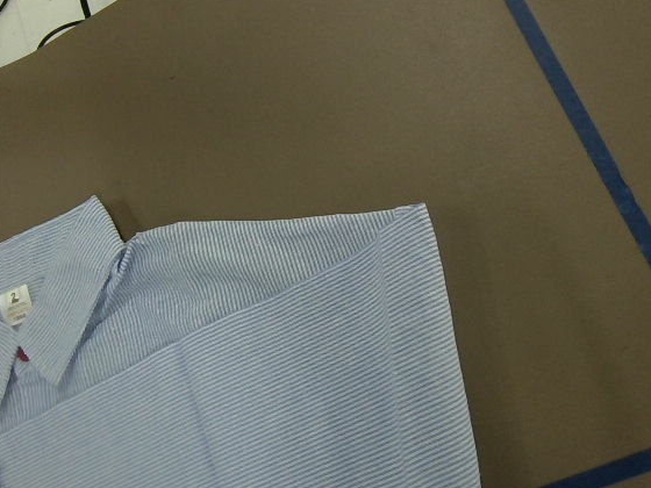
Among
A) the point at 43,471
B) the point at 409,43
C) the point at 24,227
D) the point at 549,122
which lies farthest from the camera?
the point at 24,227

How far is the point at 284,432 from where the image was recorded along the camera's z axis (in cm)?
30.7

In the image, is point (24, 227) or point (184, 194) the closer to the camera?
point (184, 194)

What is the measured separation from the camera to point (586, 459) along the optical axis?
26.5 centimetres

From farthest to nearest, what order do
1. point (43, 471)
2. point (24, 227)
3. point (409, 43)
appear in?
point (24, 227) → point (43, 471) → point (409, 43)

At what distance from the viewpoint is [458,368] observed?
0.274m

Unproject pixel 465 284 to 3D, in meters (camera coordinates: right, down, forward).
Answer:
(0.077, 0.022, 0.294)

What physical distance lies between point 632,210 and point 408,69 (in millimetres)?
148

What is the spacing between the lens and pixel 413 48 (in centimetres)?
32.3

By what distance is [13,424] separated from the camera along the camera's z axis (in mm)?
363

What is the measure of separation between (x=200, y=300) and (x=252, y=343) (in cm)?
4.5

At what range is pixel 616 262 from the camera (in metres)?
0.274

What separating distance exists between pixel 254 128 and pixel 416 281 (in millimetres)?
146

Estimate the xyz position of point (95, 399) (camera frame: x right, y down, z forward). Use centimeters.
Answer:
(-14.6, 9.9, 34.5)

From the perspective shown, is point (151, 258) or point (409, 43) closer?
point (409, 43)

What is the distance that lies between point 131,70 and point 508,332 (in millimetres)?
304

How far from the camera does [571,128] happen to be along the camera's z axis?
290 millimetres

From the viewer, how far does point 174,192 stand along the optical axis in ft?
1.169

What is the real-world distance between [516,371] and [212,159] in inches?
8.82

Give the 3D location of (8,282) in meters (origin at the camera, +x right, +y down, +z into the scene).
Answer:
(-0.223, 0.027, 0.382)

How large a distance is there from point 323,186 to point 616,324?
0.177 meters

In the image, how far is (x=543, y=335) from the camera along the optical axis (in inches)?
10.99

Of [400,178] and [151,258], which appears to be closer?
[400,178]
